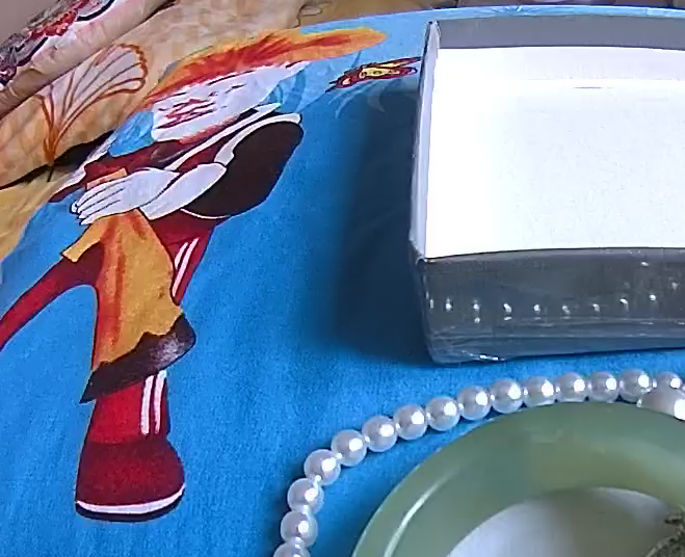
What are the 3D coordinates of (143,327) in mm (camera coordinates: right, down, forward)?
(-61, 12, 191)

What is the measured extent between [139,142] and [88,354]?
147mm

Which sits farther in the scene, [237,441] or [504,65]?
[504,65]

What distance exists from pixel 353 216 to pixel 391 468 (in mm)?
97

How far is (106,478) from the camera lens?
0.493 ft

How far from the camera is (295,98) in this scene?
0.983ft

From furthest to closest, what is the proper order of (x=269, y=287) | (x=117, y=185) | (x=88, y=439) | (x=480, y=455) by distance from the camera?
1. (x=117, y=185)
2. (x=269, y=287)
3. (x=88, y=439)
4. (x=480, y=455)

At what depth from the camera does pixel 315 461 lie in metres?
0.131

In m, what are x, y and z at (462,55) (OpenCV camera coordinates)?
(0.045, -0.097, 0.262)

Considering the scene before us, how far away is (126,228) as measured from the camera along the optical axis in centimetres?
24.1

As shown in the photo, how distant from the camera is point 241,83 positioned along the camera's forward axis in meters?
0.334

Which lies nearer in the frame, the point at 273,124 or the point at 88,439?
the point at 88,439

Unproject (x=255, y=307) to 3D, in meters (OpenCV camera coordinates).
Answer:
(-0.025, 0.007, 0.185)

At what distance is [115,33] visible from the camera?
0.787 m

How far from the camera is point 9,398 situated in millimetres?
185

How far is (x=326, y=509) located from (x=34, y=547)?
80mm

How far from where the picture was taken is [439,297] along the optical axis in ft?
0.447

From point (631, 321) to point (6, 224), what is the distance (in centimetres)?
73.4

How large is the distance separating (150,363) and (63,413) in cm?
3.0

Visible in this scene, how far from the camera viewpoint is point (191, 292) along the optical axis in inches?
7.79

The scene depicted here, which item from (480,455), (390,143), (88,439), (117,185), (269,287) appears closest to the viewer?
(480,455)

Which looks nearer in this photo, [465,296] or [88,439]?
[465,296]

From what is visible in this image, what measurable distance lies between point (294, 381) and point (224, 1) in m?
0.830
